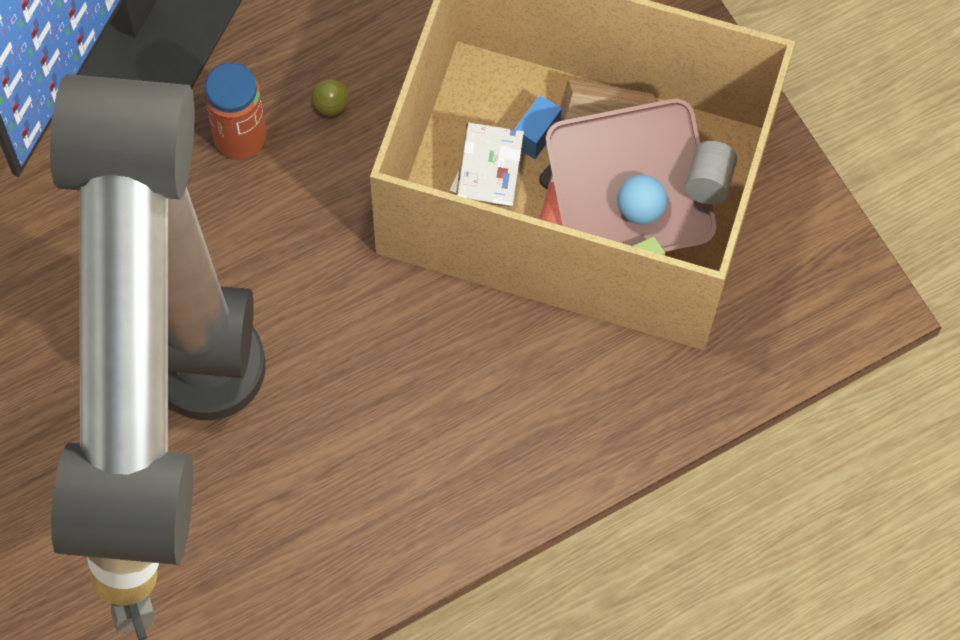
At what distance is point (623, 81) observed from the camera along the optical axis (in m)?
2.94

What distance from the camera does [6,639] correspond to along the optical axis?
271.5cm

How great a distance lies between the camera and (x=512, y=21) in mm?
2889

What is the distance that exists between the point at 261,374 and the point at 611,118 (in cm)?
49.7

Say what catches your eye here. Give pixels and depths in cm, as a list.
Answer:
- box (489, 164): 284.4 cm
- block (538, 125): 288.9 cm

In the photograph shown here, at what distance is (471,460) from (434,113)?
437mm

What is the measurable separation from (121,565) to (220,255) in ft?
2.48

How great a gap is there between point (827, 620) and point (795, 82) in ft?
2.93

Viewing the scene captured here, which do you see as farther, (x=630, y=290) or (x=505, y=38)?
(x=505, y=38)

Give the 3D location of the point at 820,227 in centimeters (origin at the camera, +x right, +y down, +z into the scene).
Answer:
(40.2, -10.9, 290.1)

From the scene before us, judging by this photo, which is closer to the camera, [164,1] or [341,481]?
[341,481]

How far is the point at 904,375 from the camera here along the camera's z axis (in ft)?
12.50

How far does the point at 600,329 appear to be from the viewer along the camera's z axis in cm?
285.2

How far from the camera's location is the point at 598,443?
2.80 meters

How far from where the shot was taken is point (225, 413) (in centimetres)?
279.3

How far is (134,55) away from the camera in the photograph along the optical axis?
9.716 feet

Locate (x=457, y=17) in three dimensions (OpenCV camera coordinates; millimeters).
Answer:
(-27, -360, 2923)

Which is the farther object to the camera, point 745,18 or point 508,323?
point 745,18
